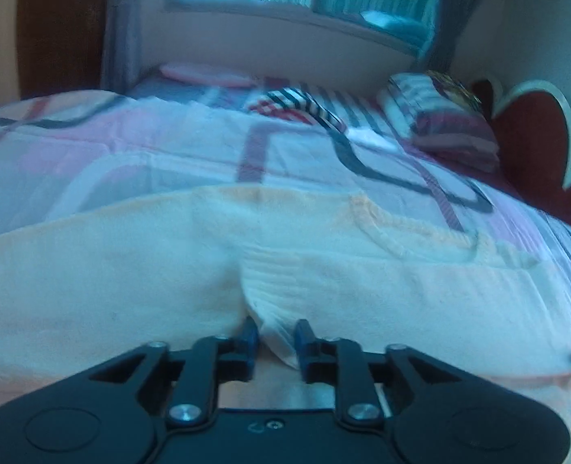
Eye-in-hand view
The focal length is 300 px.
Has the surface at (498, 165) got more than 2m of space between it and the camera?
No.
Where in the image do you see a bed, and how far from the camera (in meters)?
(161, 141), 0.29m
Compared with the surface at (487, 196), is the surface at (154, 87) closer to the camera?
No.
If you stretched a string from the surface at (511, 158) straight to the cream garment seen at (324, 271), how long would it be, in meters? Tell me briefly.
Approximately 1.63m.
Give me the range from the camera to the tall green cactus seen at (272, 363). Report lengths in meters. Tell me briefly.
I don't see the tall green cactus anywhere in the frame.
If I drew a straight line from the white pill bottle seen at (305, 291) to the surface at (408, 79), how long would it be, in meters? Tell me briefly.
I'd need a view that shows the white pill bottle, and this one doesn't.
